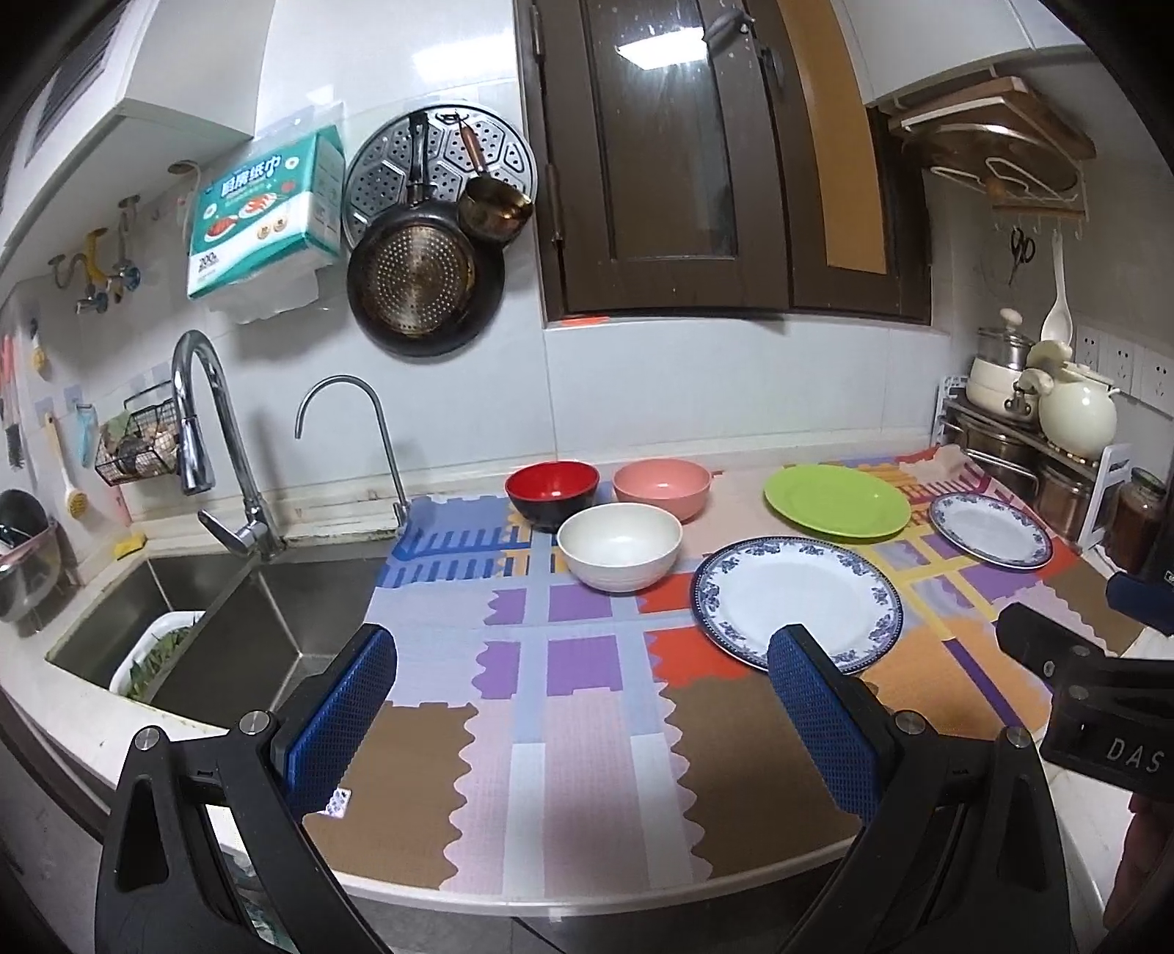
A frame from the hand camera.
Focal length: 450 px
Is the breadth of the white bowl seen at (617, 548) smaller than 6 centimetres?
No.

Nearer to camera: the white bowl seen at (617, 548), or the pink bowl seen at (670, 478)?
white bowl

Calculate the distance from the large green plate seen at (825, 498) to the pink bowl seen at (670, 478). Give it in centimeters. Roughly is fine.
22

